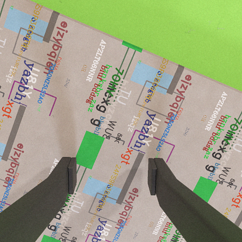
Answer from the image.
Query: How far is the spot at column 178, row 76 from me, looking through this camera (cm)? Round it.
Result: 15
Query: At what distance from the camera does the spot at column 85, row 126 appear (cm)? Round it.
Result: 15
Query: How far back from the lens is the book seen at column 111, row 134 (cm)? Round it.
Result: 15
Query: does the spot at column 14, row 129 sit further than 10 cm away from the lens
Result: Yes.
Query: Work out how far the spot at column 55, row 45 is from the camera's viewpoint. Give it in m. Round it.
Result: 0.14
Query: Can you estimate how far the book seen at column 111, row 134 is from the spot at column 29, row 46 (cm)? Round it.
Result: 6
